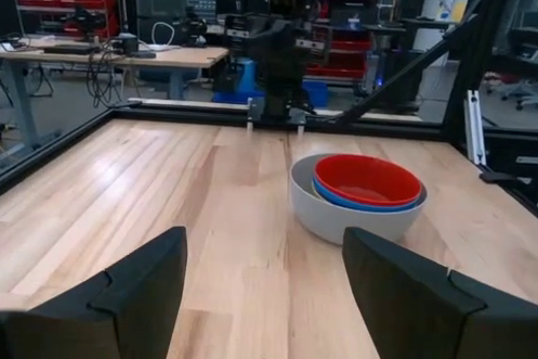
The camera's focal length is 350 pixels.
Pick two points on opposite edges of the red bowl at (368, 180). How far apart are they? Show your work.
True span: about 11.7 cm
Edges: (315, 171), (420, 189)
Apparent span = sqrt((420 - 315)^2 + (189 - 171)^2) = 107 px
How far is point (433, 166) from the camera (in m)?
0.618
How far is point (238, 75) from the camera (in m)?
2.813
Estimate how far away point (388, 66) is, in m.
3.827
